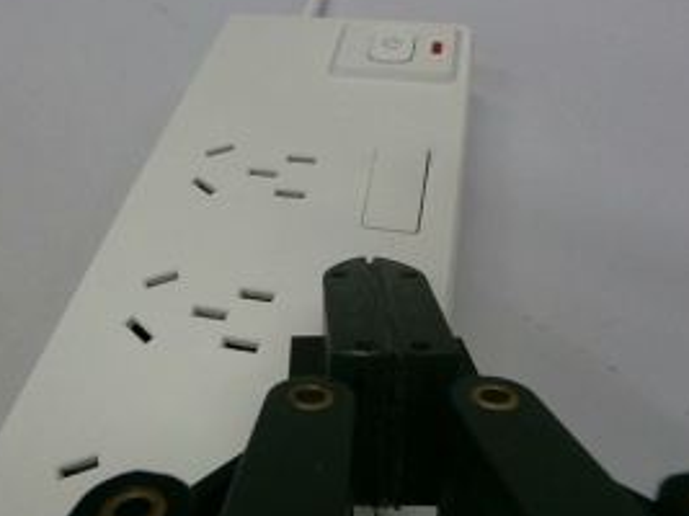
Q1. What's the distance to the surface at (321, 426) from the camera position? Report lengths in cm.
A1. 6.5 centimeters

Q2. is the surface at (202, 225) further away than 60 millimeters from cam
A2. yes

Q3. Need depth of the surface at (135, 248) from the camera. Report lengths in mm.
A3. 134 millimeters

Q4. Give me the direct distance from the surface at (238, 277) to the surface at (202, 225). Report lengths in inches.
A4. 0.8 inches

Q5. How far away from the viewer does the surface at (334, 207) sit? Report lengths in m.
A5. 0.139 meters

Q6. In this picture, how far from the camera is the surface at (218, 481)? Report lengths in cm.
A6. 6.6 centimeters

